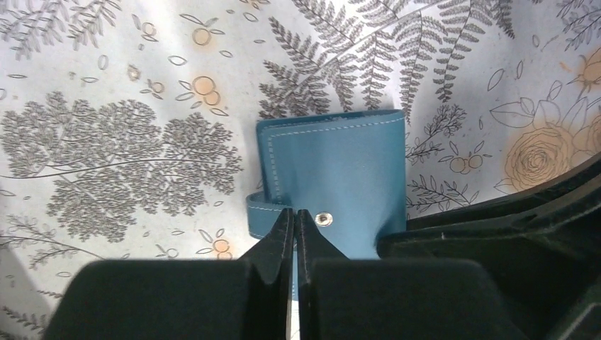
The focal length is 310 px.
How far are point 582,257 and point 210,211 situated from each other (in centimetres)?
16.9

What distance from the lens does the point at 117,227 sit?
18.4 centimetres

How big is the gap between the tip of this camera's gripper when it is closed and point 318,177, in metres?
0.021

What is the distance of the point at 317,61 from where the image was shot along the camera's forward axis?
15.9cm

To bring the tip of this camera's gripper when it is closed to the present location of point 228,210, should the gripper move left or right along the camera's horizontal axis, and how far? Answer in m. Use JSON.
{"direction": "left", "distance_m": 0.042}

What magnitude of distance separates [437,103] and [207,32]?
12.8 centimetres

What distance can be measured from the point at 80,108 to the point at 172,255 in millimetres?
99

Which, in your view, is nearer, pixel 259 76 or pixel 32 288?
pixel 259 76

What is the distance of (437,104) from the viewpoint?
167mm

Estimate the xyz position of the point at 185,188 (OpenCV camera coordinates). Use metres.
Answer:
(-0.068, 0.009, 0.178)

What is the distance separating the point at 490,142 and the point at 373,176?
7.5cm

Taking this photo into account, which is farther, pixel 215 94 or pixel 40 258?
pixel 40 258

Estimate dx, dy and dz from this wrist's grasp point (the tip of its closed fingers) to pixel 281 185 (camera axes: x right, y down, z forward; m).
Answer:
(-0.009, -0.012, 0.009)

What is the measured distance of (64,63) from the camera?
0.156 m

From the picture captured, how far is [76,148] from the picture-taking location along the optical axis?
0.557 feet

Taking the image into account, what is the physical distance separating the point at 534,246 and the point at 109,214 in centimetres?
21.1

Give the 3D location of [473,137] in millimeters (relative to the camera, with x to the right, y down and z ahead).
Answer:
(97, -21, 172)

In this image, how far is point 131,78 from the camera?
0.159 metres

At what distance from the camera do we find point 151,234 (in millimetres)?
186

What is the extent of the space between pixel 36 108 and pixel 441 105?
22.1 cm

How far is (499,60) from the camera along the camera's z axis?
0.160 meters

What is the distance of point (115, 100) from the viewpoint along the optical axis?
162 millimetres

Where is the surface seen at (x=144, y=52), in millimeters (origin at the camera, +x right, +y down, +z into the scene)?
(-81, -62, 156)

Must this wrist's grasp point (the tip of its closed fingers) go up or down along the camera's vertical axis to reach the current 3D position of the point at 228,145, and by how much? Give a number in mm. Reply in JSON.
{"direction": "up", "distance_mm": 34}
